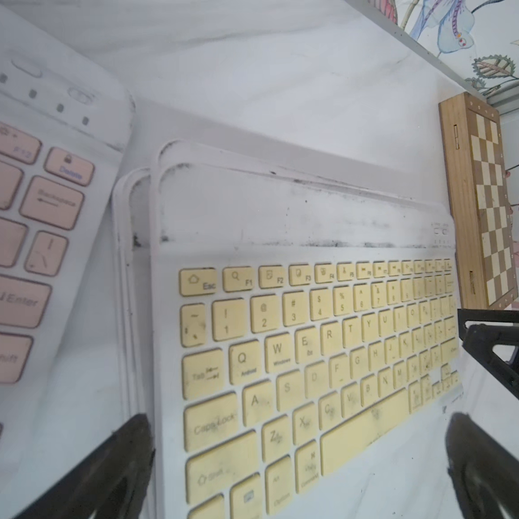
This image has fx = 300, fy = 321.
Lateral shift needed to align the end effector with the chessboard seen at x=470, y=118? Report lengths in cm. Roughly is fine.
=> Right by 19 cm.
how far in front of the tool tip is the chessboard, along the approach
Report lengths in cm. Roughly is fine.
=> About 30 cm.
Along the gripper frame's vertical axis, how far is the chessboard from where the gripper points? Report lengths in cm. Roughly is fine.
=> Up by 7 cm.
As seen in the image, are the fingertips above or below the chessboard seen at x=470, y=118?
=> Below.
